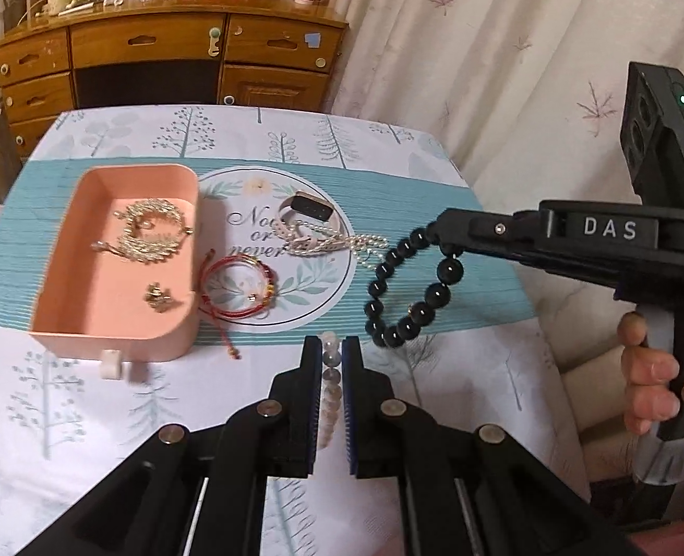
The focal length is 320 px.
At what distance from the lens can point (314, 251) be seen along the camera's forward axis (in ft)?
1.009

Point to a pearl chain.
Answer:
(342, 243)

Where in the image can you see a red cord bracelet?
(237, 285)

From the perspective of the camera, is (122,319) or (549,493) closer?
(549,493)

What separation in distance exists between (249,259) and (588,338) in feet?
1.310

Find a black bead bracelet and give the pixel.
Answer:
(409, 290)

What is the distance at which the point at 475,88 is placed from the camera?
1.501 ft

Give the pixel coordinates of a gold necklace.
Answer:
[154, 233]

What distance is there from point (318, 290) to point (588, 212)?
0.777 feet

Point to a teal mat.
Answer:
[446, 201]

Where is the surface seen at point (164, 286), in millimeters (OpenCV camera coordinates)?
(-153, 9, 248)

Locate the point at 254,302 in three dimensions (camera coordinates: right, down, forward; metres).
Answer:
(-0.076, 0.021, 0.272)

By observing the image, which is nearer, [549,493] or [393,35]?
[549,493]

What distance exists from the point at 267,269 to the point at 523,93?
44.5 cm

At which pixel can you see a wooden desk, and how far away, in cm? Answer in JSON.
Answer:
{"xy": [169, 60], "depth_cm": 67.6}

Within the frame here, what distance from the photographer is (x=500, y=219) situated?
0.149 meters

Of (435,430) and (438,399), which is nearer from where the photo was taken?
(435,430)

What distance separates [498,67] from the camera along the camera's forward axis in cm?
40.3

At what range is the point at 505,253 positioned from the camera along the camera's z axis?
0.495 ft

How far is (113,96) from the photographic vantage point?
694 millimetres

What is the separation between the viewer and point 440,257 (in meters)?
0.372

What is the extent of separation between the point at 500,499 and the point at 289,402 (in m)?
0.061

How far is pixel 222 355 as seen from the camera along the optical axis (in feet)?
0.779
